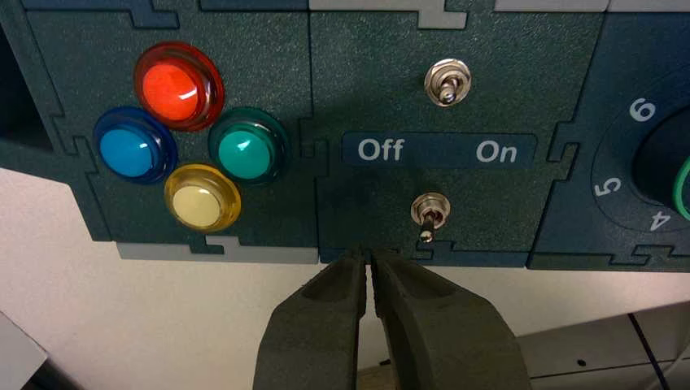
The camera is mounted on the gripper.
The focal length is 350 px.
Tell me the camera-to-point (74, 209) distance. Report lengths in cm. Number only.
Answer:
26.5
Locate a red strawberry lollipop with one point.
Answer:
Not visible.
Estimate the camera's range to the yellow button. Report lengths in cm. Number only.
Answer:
14.8
